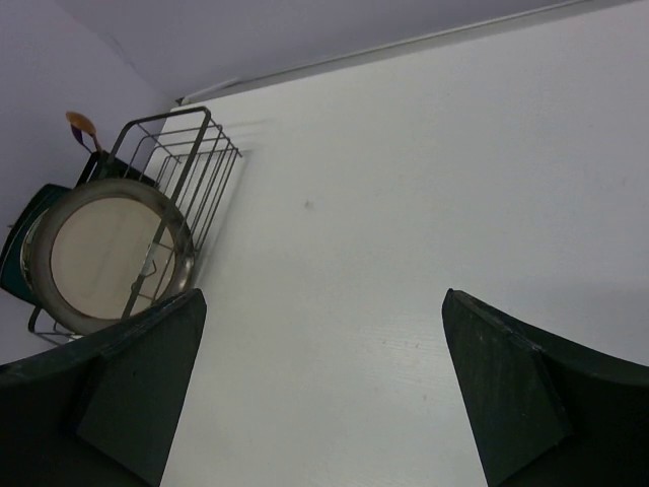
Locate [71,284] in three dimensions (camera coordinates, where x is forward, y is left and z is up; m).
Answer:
(0.510, 0.321, -0.055)

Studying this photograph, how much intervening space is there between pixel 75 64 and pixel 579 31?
2.792ft

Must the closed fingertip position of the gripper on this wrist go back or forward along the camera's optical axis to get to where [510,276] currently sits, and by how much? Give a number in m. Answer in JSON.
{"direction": "forward", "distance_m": 0.245}

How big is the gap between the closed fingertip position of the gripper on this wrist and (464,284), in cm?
30.6

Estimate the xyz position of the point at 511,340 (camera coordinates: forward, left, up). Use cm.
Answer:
(9.3, -4.5, -2.3)

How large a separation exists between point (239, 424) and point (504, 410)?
0.455 metres

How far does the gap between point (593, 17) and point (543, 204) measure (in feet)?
0.811

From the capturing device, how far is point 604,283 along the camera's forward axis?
350 mm

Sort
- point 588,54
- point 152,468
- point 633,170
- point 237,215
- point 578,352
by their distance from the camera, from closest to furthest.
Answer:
point 578,352 → point 152,468 → point 633,170 → point 588,54 → point 237,215

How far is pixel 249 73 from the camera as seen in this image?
81.1cm

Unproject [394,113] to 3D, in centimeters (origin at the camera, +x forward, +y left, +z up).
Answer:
(56.1, -10.4, 18.1)

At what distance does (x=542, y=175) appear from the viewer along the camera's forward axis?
41.7cm

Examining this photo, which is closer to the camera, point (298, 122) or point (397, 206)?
point (397, 206)

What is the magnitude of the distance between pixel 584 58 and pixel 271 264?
45.5cm

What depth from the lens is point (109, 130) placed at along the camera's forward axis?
0.835 m

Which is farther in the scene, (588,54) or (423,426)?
(588,54)

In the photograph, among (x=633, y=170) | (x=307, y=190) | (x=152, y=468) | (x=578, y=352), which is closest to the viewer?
(x=578, y=352)

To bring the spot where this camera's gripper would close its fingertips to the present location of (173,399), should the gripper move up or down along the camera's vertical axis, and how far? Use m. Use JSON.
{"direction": "down", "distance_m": 0.027}

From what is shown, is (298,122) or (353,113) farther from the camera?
(298,122)

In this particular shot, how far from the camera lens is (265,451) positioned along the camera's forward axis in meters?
0.456

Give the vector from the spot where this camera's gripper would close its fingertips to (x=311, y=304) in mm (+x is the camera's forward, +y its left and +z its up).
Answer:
(355, 12, -58)

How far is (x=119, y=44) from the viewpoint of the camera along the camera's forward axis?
81.7cm

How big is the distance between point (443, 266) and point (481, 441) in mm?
335

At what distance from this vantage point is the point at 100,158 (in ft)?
2.367

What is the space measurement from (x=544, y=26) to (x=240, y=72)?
1.813 ft

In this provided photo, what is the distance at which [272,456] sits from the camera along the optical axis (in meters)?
0.450

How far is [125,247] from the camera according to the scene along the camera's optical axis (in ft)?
1.856
